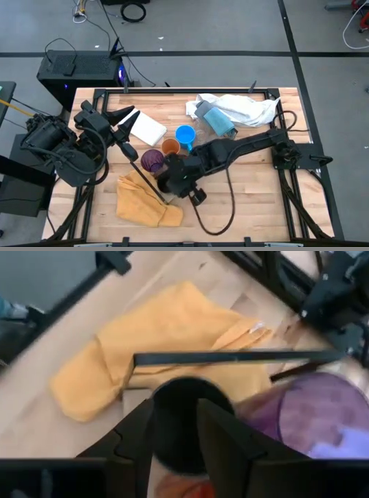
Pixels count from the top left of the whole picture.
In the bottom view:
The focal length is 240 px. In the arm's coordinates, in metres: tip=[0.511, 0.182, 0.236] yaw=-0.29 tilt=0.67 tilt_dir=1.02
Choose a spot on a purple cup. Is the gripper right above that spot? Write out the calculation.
Purple cup: at (323, 413)
Where the gripper would land: (130, 428)
Offset right in the image ≈ 0.127 m
Offset up in the image ≈ 0.004 m
Image right, in the arm's axes = (cos(yaw), sin(yaw)) = (cos(-0.29), sin(-0.29)) = (0.958, -0.286)
Image up, in the arm's axes = (-sin(yaw), cos(yaw)) = (0.286, 0.958)
Move = offset right · image right + offset up · image up = 0.127 · (0.958, -0.286) + 0.004 · (0.286, 0.958) = (0.123, -0.032) m
Target = tip + move = (0.511, 0.182) + (0.123, -0.032) = (0.634, 0.150) m
Length of the move = √(0.123² + (-0.032)²) = 0.127 m
Lined up (within 0.02 m)? 0.127 ≥ 0.02, so no
